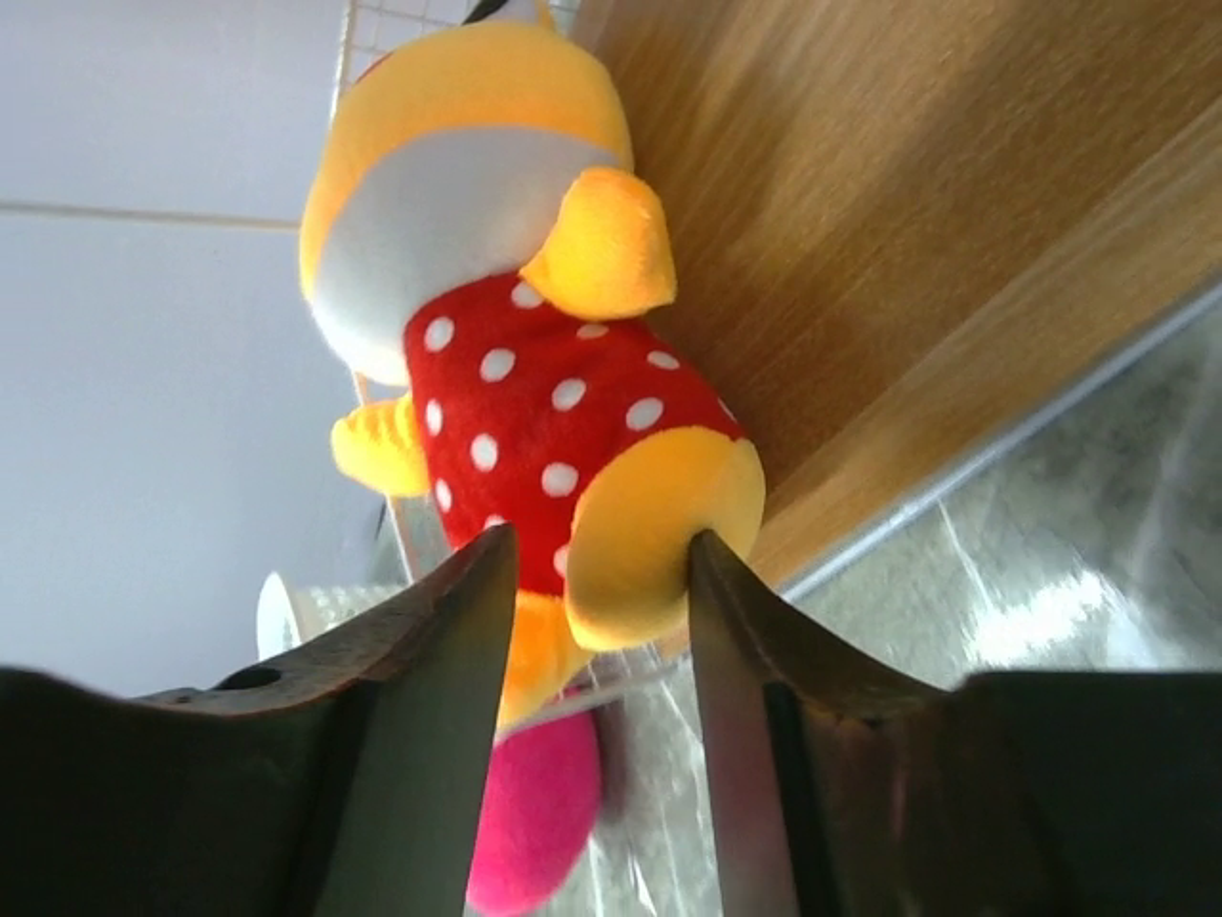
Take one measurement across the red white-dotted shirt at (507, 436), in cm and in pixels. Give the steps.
Actual span ≈ 6.6 cm
Edge pixels: (436, 499), (640, 321)
Span in the image = √((640 - 436)² + (499 - 321)²) = 271 px
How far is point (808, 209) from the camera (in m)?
0.175
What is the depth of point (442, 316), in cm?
17.8
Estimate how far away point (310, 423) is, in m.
0.463
